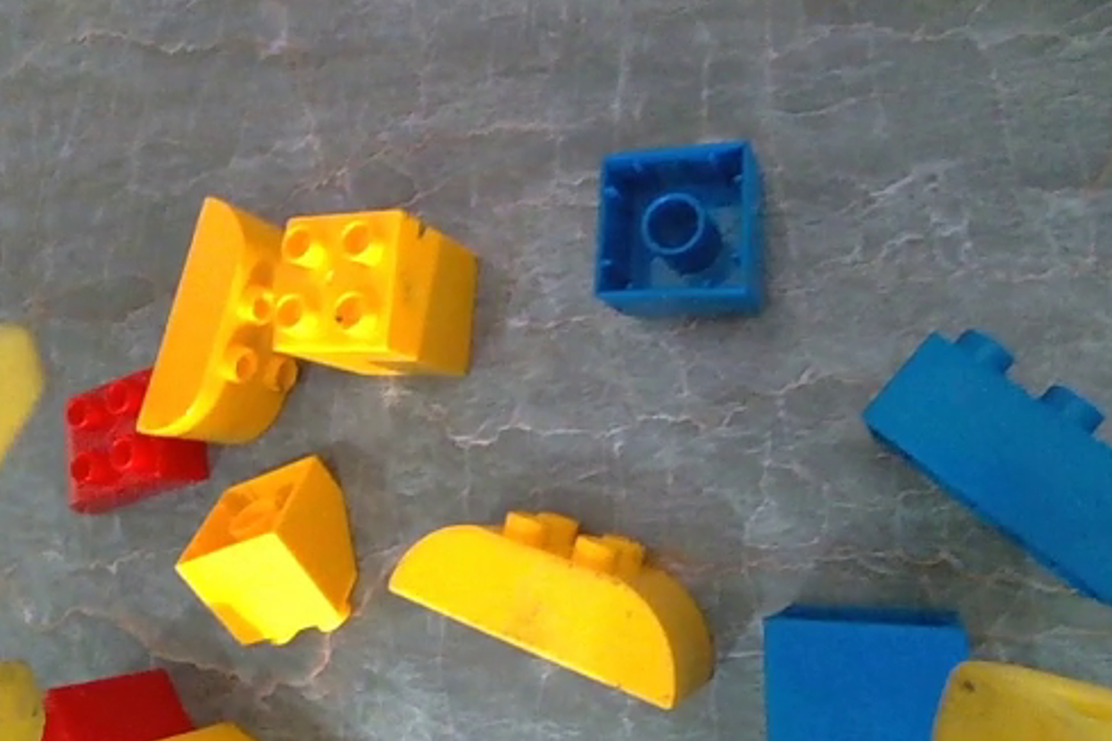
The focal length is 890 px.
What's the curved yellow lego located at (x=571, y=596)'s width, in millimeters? approx. 24 mm
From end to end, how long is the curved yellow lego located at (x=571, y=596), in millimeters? approx. 62 mm
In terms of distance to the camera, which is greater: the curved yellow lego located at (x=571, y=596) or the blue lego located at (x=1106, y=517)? the curved yellow lego
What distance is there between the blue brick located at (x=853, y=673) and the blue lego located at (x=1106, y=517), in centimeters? approx. 4.6 cm
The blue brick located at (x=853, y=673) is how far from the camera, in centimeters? approx. 14.7 cm
